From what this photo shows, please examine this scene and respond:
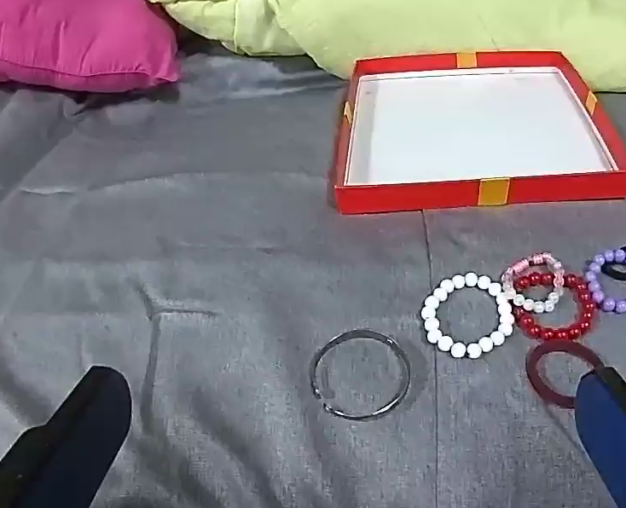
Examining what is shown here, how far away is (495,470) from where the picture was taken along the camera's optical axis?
0.27 meters

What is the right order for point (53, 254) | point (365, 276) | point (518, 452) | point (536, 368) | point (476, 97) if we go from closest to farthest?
point (518, 452)
point (536, 368)
point (365, 276)
point (53, 254)
point (476, 97)

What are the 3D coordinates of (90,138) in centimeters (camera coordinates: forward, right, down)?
(64.7, -30.0, -15.0)

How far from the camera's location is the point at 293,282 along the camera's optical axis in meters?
0.39

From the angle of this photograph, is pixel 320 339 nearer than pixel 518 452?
No

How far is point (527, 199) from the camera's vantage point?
420 millimetres

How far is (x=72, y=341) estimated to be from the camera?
0.37 metres

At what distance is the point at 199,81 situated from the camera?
710 mm

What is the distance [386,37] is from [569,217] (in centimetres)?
33.5

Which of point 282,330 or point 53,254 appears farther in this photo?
point 53,254

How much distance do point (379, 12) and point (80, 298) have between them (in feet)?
1.53

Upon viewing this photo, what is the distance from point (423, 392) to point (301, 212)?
8.14 inches

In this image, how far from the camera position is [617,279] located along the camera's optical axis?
0.34 m

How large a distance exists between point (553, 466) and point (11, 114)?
2.418 feet

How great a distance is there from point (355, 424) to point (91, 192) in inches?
15.28

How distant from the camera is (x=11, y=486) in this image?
0.07 m

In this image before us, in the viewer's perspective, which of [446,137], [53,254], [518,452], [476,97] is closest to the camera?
[518,452]

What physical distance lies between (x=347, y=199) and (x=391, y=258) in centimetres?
7.6

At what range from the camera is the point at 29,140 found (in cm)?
62.5

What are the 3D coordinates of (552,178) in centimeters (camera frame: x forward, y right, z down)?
(40.2, 19.9, -6.2)

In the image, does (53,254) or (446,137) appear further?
(446,137)

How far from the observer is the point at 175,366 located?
0.35 m

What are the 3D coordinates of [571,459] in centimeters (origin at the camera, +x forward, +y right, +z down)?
(25.9, 14.6, 12.1)
